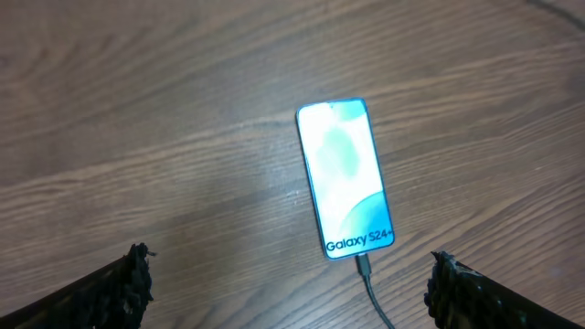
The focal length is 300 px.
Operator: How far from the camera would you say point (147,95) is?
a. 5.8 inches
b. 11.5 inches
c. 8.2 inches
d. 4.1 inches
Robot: b
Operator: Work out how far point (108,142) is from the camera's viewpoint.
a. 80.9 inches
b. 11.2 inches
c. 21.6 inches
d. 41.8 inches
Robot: b
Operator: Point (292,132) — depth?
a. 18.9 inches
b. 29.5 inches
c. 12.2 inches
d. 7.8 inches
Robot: c
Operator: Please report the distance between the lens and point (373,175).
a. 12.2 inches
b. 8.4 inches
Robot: a
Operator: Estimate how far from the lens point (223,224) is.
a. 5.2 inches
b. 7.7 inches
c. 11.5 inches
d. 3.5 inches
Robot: c
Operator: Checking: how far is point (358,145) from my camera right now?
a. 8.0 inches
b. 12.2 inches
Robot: b
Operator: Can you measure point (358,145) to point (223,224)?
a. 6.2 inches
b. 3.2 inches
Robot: a
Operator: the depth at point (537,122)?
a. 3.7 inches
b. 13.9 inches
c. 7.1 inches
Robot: b
